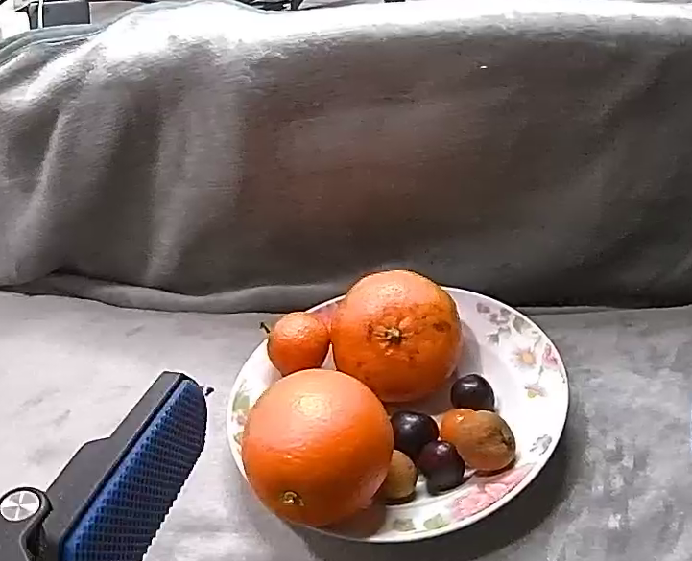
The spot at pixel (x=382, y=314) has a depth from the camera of 31 centimeters.
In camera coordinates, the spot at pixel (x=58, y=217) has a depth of 42 centimeters.
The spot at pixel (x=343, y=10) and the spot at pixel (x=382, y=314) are 19 centimeters apart.
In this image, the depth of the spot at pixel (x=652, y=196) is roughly 32 centimeters.
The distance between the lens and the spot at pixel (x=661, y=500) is 24 centimeters.
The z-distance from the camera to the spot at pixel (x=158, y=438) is 10 centimeters.
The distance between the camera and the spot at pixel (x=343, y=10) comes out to 34 centimeters.
